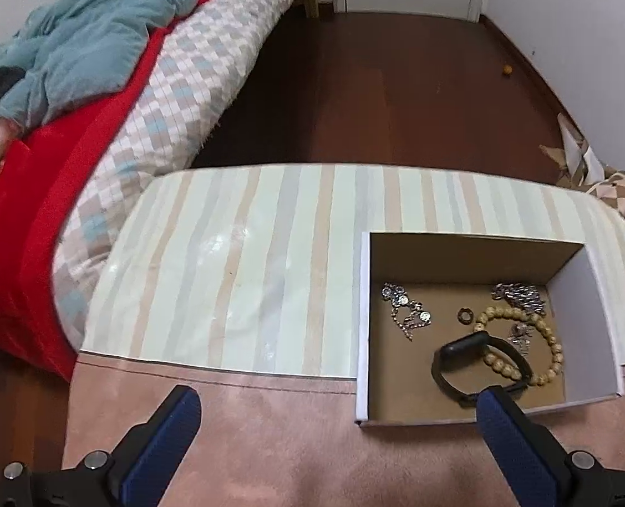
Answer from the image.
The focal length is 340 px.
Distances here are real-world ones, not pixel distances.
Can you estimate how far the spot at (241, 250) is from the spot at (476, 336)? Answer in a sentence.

My estimate is 21.4 cm.

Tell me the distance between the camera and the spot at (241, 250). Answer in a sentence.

The spot at (241, 250) sits about 31.1 cm away.

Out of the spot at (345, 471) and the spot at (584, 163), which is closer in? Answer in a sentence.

That's the spot at (345, 471).

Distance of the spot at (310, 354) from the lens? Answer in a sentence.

Its depth is about 25.3 cm.

